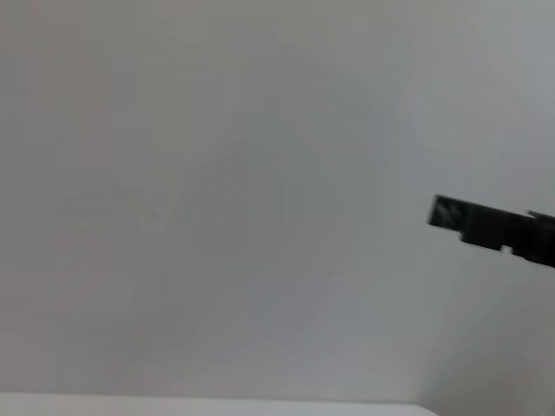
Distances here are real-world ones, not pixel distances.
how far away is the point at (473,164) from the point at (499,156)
4.6 cm
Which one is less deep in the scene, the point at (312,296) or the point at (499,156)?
the point at (312,296)
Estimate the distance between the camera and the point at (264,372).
50.6 cm
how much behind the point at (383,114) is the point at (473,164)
10.2 cm
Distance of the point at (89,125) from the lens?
32.9 cm
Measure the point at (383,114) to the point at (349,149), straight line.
4.6 cm
